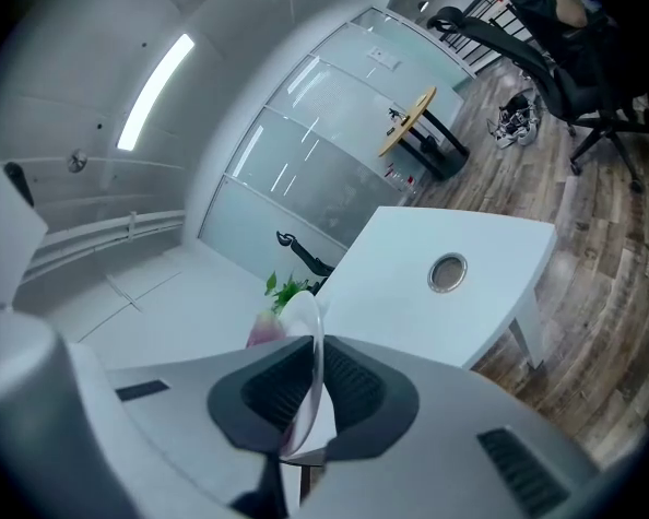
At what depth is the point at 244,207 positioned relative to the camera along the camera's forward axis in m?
2.178

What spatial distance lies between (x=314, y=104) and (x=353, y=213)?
1628 millimetres

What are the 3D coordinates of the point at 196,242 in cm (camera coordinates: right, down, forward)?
(-207.8, -28.1, 227.0)

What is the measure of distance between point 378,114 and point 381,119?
91mm

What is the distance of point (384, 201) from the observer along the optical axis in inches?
85.27

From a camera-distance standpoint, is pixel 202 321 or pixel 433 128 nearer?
pixel 202 321

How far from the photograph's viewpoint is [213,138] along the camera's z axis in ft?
5.918

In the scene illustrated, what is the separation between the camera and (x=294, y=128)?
185.0cm

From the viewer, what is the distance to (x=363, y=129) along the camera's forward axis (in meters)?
1.853

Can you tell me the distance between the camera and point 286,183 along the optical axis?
2.091 meters

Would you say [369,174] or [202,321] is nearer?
[202,321]

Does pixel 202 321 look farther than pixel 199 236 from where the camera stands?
No

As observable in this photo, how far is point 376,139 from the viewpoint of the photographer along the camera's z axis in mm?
1892

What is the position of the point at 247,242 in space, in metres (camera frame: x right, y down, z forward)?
(-1.157, -0.262, 2.339)

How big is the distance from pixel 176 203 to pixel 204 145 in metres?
1.030

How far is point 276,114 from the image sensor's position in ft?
5.812

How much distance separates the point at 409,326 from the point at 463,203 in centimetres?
151.0
